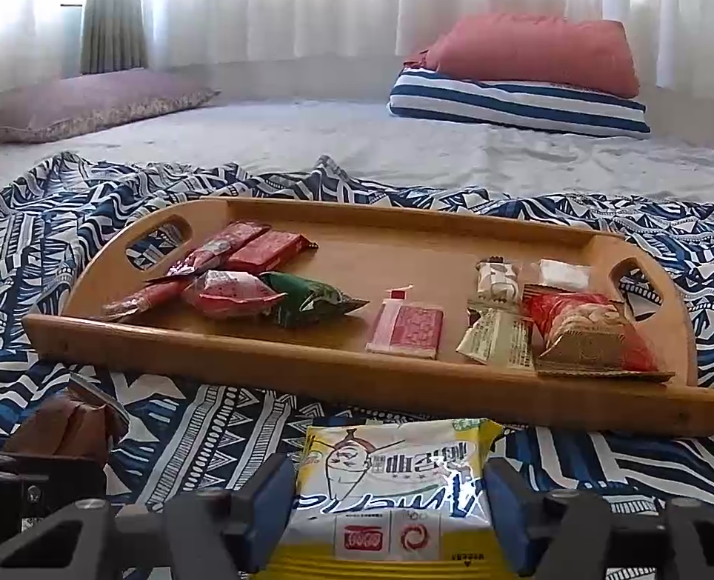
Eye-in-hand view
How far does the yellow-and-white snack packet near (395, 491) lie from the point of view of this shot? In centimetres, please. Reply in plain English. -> The distance from the camera to the yellow-and-white snack packet near (395, 491) is 12.9 cm.
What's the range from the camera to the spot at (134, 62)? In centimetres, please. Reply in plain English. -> In camera coordinates, the spot at (134, 62) has a depth of 168.8 cm.
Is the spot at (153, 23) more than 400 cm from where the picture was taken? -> no
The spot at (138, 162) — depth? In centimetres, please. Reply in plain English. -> The range from the camera to the spot at (138, 162) is 80.7 cm.
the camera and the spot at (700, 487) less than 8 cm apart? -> no
